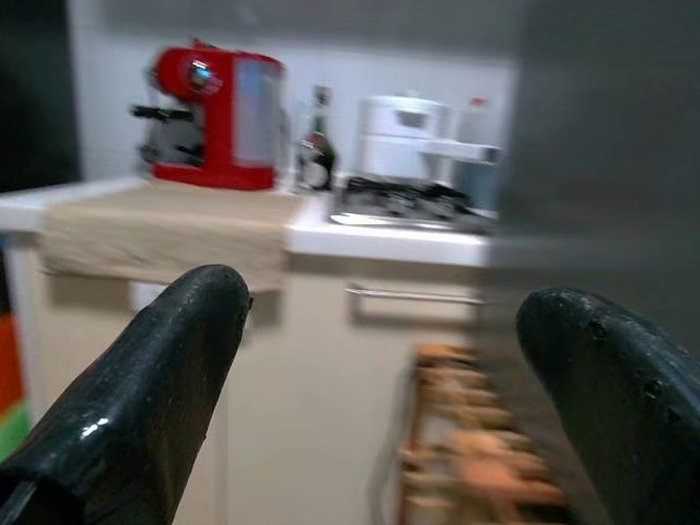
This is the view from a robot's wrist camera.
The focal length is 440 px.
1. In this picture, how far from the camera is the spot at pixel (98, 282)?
I'd say 63.1 centimeters.
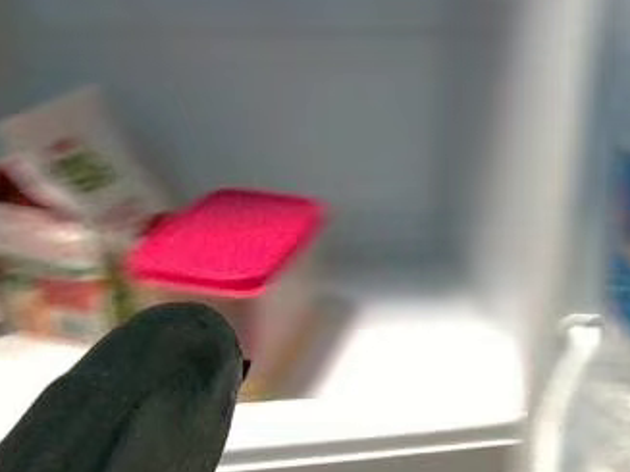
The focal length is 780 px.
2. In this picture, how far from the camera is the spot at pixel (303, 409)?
I'd say 34.7 centimeters.
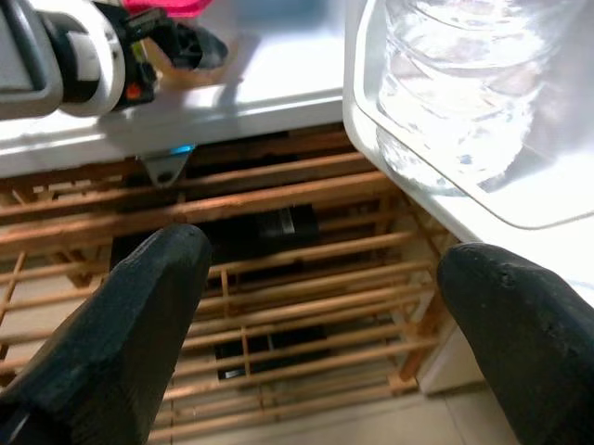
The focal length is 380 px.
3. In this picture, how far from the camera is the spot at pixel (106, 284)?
I'd say 6.7 centimeters.
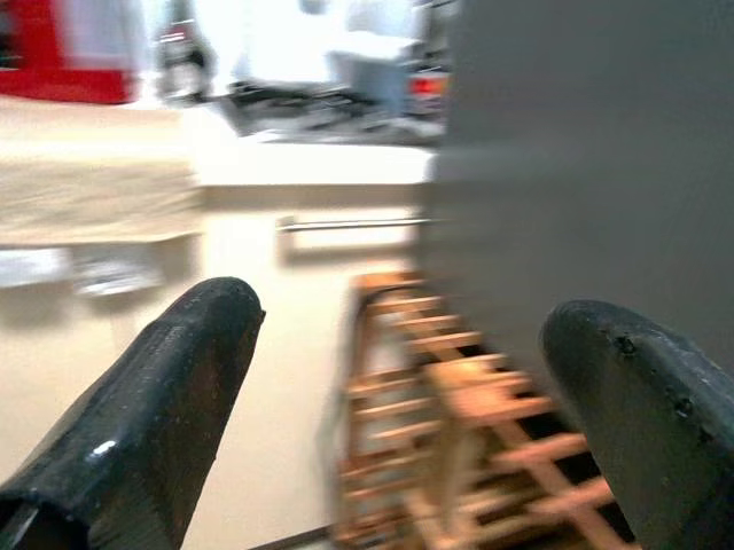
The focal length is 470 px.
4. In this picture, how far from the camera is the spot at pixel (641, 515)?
I'd say 7.4 centimeters.
